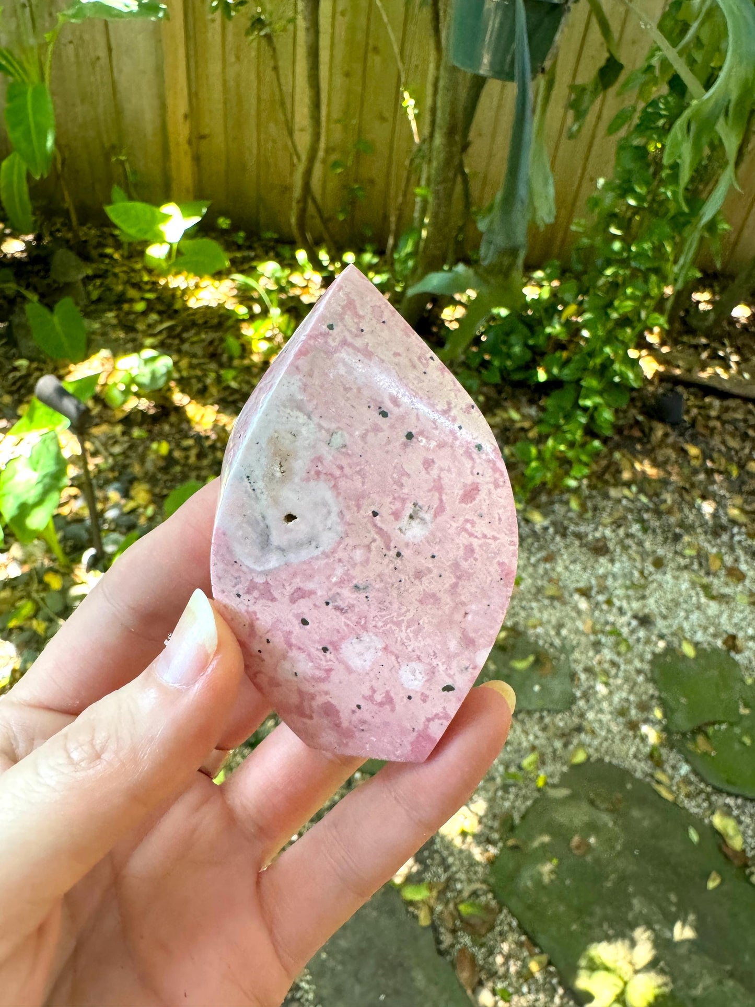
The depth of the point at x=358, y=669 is 8 inches.
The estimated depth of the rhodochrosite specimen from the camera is 8 inches.
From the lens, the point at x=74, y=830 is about 7 inches away.
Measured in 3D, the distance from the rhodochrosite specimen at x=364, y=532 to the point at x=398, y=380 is 1 inch.
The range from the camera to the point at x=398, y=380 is 8 inches.
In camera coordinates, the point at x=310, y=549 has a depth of 8 inches.
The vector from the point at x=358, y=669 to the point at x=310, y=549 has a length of 1 inch.
